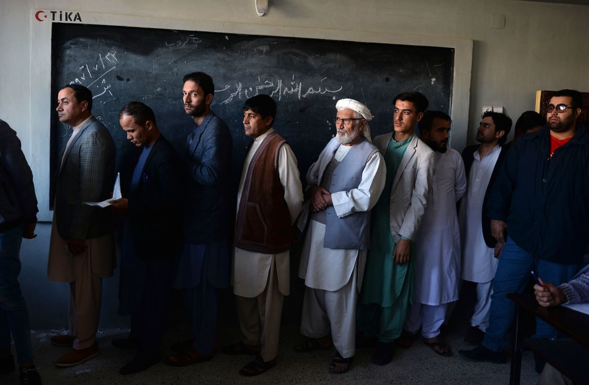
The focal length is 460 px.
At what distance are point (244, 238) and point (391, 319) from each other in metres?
1.15

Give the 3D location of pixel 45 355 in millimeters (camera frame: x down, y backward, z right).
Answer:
(1060, -3018, -1615)

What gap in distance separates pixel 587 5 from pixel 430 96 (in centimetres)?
156

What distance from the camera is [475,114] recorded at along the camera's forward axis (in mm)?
3803

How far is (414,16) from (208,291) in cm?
259

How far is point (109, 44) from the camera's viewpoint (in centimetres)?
327

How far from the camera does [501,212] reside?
304cm

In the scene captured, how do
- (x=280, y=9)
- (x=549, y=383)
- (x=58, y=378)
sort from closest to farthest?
(x=549, y=383)
(x=58, y=378)
(x=280, y=9)

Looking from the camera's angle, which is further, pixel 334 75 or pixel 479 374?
pixel 334 75

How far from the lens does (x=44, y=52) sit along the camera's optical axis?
125 inches

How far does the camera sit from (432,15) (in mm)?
3658

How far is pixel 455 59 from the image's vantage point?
3672 millimetres

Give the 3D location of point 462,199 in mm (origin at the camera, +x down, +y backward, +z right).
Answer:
(50, -3535, 1278)

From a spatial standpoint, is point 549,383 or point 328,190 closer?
point 549,383

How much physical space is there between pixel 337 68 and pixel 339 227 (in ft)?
4.50

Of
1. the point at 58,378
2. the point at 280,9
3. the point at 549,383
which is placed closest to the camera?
the point at 549,383

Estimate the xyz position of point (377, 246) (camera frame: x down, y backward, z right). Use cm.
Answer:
(36, -307, 55)

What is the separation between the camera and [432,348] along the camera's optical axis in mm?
3318

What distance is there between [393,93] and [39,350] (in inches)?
123

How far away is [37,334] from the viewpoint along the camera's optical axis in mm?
3328

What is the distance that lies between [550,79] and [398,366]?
8.77 feet

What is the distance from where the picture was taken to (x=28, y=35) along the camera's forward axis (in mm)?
3197

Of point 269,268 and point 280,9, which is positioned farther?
point 280,9
